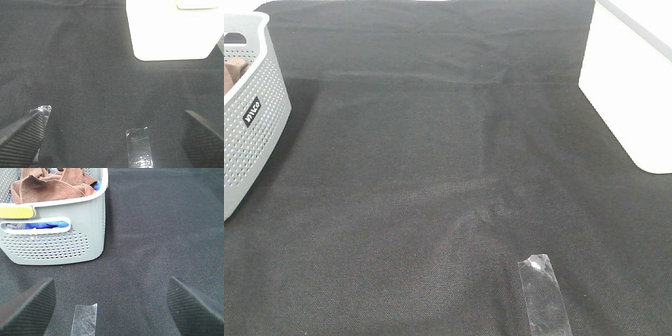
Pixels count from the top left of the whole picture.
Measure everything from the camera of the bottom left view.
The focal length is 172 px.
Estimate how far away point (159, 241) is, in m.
0.475
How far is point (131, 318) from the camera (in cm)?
34.5
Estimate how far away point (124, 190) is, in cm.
63.4
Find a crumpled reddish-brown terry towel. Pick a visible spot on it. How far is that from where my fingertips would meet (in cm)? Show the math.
Where the fingertips would meet: at (111, 289), depth ≈ 12.1 cm
Crumpled reddish-brown terry towel: at (52, 184), depth ≈ 44.6 cm
Ahead = object depth − fingertip depth = 44.6 − 12.1 = 32.5 cm
Right of the fingertips ≈ -15.0 cm
Down from the fingertips ≈ -18.7 cm
Distance = √(ahead² + right² + down²) = √(32.5² + (-15.0)² + (-18.7)²) = 40.4 cm
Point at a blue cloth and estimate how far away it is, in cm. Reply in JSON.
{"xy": [45, 225], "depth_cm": 33.5}
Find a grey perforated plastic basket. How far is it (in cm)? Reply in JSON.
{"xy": [70, 242], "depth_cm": 36.0}
